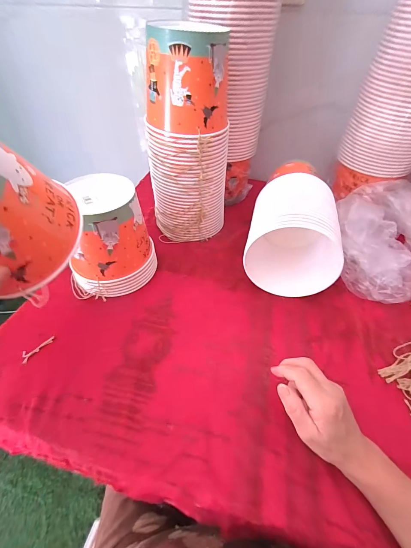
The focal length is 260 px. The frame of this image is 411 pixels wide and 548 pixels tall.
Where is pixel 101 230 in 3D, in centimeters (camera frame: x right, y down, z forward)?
(-16.6, -6.9, 41.6)

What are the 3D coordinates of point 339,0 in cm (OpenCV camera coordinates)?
(32.5, -66.7, 63.4)

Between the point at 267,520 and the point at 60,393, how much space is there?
310 millimetres

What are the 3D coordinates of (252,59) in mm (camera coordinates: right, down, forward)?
(91, -414, 502)

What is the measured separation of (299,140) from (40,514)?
1.525m

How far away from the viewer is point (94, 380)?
391 mm

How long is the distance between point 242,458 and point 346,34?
37.41 inches

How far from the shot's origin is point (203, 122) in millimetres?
448

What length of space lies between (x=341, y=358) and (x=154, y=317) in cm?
32.5

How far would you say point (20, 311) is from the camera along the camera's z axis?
0.469 meters

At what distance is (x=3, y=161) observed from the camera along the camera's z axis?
23.8cm

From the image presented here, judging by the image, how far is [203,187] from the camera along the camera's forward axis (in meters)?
0.526

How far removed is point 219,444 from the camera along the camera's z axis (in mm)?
336

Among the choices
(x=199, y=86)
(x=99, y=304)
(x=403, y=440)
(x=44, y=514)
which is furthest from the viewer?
(x=44, y=514)

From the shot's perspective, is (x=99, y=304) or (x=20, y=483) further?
(x=20, y=483)

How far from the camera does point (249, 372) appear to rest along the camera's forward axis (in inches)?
15.78

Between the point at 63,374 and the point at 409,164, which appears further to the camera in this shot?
the point at 409,164

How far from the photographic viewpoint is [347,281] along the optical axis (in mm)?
514

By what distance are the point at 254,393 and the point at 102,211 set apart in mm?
353

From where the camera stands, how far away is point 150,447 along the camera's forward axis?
33.6 centimetres

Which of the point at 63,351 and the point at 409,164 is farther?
the point at 409,164

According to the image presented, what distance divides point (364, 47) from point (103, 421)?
0.968 metres

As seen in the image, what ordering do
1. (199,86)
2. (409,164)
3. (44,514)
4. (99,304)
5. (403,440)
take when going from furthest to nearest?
(44,514) > (409,164) > (99,304) > (199,86) > (403,440)
